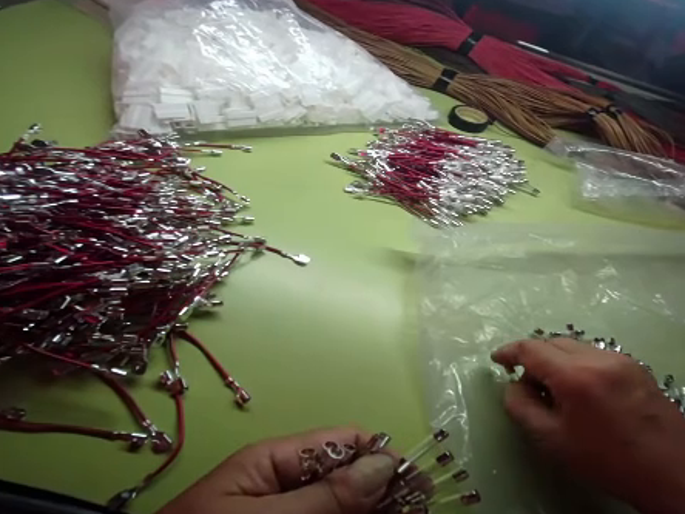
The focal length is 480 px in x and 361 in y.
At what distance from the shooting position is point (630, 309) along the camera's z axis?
1.281 feet

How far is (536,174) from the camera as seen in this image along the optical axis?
51.3 centimetres

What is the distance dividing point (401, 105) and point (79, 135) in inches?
12.16

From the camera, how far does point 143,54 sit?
424mm

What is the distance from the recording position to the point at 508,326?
14.46 inches

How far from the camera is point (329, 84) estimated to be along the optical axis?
0.452 m

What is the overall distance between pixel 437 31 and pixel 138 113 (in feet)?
1.495

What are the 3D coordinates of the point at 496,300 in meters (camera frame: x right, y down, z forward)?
(0.127, 0.046, 0.384)

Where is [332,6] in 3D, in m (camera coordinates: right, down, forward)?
(-0.013, -0.482, 0.666)

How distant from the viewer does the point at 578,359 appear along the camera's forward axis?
0.843 ft

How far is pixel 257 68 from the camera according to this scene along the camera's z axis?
425 mm

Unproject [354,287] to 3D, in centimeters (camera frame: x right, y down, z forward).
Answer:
(1.3, 3.0, 37.8)

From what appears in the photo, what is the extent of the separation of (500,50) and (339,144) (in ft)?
1.179

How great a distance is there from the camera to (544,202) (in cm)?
48.5

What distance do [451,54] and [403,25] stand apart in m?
0.087

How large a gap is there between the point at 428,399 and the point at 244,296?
0.153 m

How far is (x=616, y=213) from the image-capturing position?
498 mm
